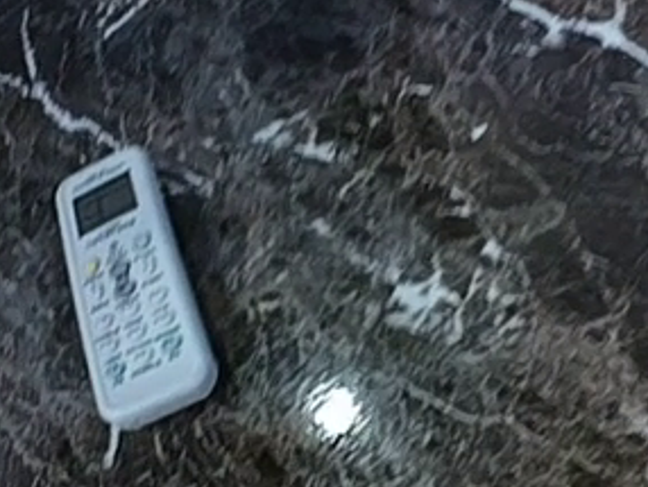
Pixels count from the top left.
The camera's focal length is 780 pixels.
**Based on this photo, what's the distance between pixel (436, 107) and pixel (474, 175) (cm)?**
About 4.3 centimetres, straight-line.

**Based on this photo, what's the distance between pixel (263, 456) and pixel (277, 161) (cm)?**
About 13.6 centimetres, straight-line.

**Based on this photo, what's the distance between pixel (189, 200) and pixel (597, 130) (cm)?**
About 18.6 centimetres, straight-line.

